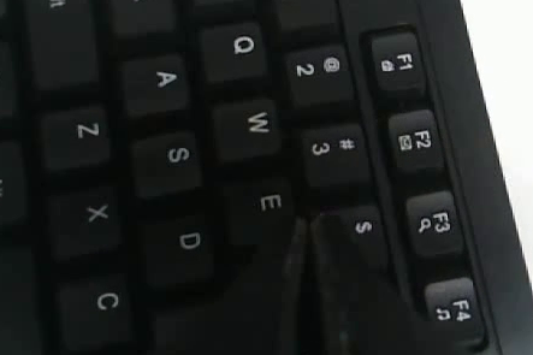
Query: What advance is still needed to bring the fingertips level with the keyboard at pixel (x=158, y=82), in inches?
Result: 1.2 inches
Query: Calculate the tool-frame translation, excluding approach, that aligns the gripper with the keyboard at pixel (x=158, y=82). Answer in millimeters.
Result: left by 34 millimeters, then up by 35 millimeters
